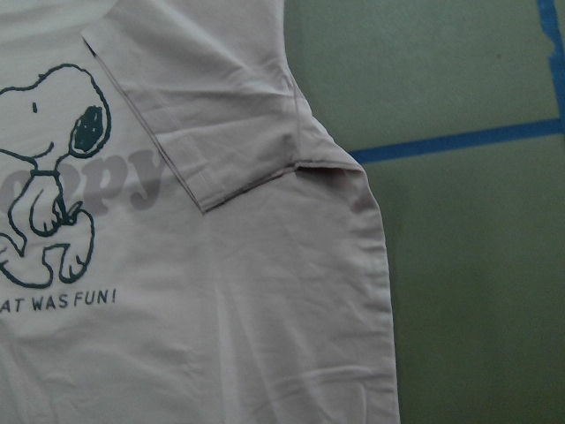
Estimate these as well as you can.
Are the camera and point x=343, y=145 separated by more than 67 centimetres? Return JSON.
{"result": false}

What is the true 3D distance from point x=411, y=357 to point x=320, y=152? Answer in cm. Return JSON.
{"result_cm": 14.0}

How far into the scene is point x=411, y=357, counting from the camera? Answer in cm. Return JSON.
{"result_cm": 25.4}

